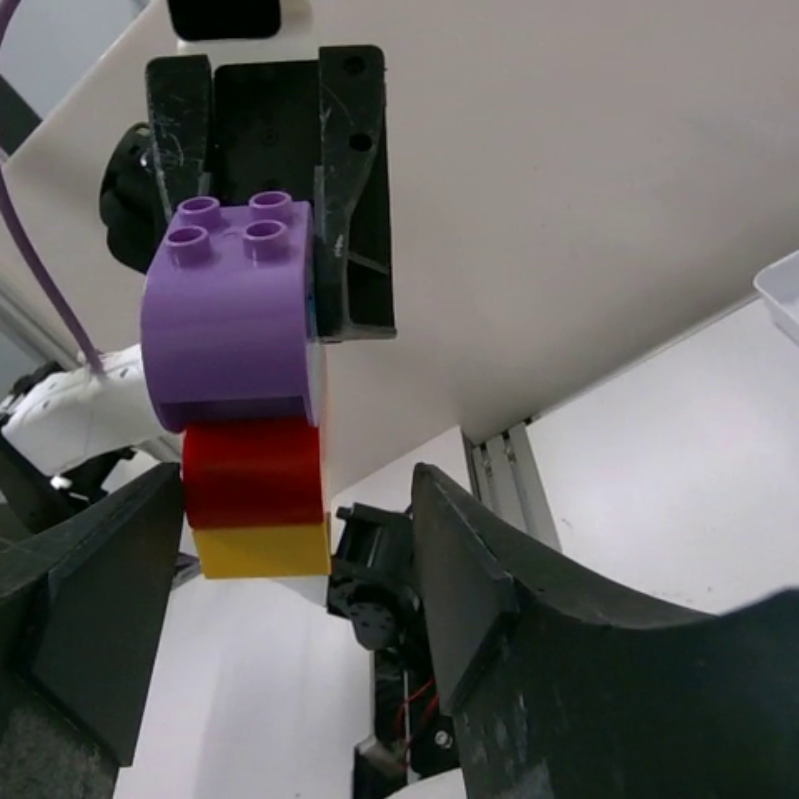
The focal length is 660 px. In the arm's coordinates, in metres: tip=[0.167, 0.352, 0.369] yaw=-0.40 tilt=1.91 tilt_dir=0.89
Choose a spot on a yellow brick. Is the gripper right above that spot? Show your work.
Yellow brick: at (297, 550)
Where the gripper would land: (295, 478)
Error right in the picture ~ -0.011 m
Error up in the picture ~ -0.002 m
Picture right, in the arm's axes = (cos(yaw), sin(yaw)) = (cos(-0.40), sin(-0.40)) = (0.921, -0.389)
Picture up, in the arm's axes = (-sin(yaw), cos(yaw)) = (0.389, 0.921)
Move = error right * picture right + error up * picture up = -0.011 * (0.921, -0.389) + (-0.002) * (0.389, 0.921) = (-0.011, 0.002) m
Goal = tip + move = (0.167, 0.352) + (-0.011, 0.002) = (0.156, 0.354) m
Distance to move = sqrt((-0.011)**2 + 0.002**2) = 0.011 m
Lined up (within 0.02 m)? 0.011 < 0.02, so yes
